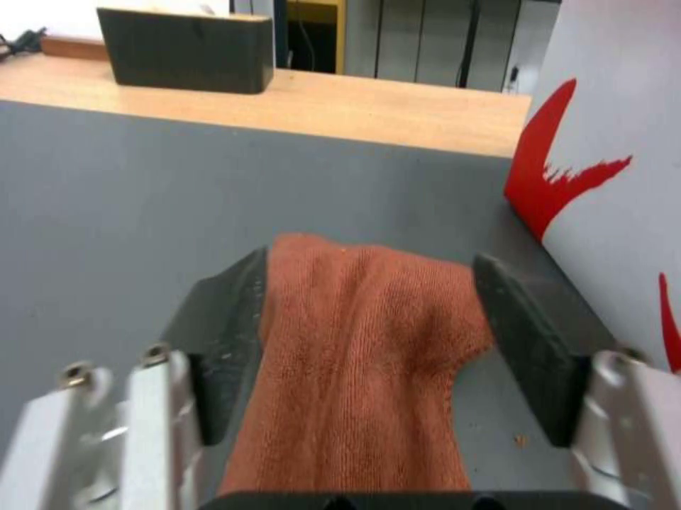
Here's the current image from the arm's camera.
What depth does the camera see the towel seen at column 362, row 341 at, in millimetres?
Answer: 142
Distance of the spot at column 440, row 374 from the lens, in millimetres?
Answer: 167
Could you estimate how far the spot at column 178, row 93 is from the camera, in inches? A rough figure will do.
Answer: 20
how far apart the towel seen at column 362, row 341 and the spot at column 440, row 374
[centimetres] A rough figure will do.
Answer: 5
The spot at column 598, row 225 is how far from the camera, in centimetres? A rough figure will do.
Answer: 21
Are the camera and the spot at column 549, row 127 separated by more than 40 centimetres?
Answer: no
